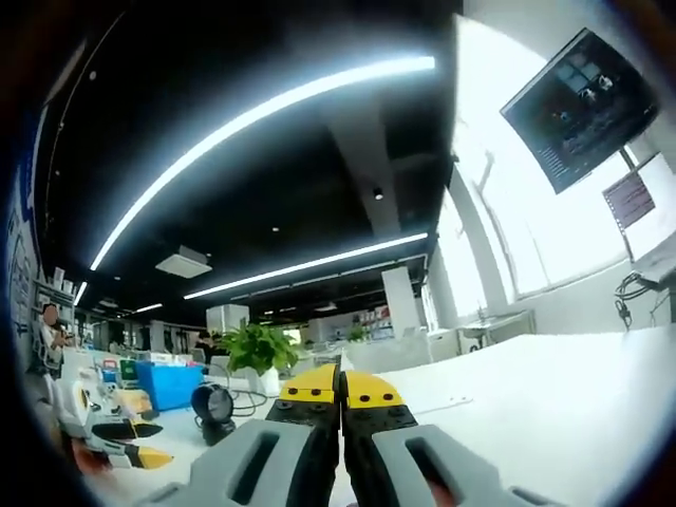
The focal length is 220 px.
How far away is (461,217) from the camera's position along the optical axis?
258.9 cm

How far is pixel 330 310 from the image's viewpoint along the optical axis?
5364mm

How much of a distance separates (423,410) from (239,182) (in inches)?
107.02

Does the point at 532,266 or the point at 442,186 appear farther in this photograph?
the point at 442,186

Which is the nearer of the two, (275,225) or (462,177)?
(462,177)

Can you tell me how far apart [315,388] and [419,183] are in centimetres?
316.4

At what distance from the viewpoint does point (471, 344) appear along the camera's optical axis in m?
2.13

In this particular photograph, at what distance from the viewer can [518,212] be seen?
1406 mm

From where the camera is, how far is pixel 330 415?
0.07 meters

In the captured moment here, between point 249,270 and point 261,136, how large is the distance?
3060 mm

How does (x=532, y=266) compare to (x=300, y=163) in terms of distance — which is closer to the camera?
(x=532, y=266)

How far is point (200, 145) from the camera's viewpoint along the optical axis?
143.4 centimetres

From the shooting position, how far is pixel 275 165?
2229 millimetres

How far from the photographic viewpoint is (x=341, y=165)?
2429mm

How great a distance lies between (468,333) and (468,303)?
4.045ft

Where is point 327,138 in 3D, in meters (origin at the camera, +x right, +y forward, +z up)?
(-0.241, 2.060, 1.258)

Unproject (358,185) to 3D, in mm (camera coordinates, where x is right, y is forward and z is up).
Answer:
(91, 2696, 944)

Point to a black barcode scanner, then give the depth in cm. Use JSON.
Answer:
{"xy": [212, 410], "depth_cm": 29.7}
